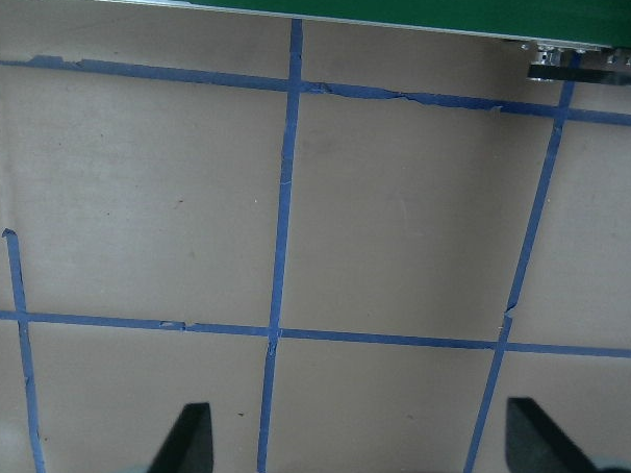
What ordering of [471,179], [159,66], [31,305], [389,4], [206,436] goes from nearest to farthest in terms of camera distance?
[206,436]
[389,4]
[159,66]
[471,179]
[31,305]

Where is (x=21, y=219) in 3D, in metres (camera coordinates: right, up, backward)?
(-0.269, 0.016, -0.444)

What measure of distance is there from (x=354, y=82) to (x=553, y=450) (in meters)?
0.35

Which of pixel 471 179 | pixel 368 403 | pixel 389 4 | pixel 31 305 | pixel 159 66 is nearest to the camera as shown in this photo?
pixel 389 4

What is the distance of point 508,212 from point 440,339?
148 mm

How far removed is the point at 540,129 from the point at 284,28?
242 mm

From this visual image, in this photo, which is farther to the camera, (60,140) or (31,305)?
(31,305)

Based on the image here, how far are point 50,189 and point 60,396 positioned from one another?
22.7 cm

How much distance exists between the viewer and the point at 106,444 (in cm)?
53.5

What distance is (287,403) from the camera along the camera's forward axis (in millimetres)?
525

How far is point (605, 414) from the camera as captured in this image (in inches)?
21.47

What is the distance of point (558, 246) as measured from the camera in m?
0.47

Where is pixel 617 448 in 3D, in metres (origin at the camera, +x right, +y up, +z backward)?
(0.356, -0.250, -0.563)

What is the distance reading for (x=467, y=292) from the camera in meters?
0.49

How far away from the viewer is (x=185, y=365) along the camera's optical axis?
50.4 cm

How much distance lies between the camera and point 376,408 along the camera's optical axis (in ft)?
1.75

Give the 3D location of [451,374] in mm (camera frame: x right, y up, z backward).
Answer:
(146, -148, -520)

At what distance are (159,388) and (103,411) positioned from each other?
2.71 inches

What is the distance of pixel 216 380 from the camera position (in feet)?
1.68

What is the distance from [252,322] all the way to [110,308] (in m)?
0.14

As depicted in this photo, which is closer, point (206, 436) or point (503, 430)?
point (206, 436)

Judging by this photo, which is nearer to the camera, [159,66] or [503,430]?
[159,66]

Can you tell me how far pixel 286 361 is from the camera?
1.662 feet
